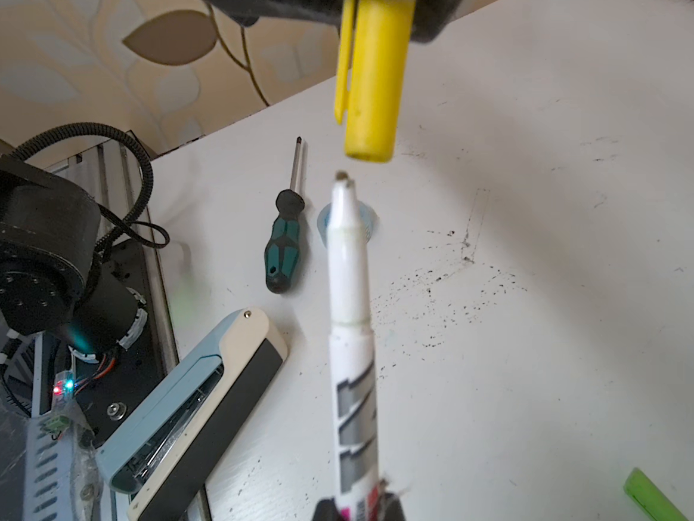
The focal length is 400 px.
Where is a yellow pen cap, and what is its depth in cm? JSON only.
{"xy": [372, 74], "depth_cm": 8.2}
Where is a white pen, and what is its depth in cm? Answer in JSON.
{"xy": [350, 316], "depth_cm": 8.7}
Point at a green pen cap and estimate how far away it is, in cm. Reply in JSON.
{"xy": [660, 507], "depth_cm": 23.1}
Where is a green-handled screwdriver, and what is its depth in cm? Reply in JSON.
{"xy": [286, 241], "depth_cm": 36.2}
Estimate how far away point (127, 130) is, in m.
0.552
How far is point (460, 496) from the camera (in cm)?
25.8
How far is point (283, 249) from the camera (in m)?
0.357
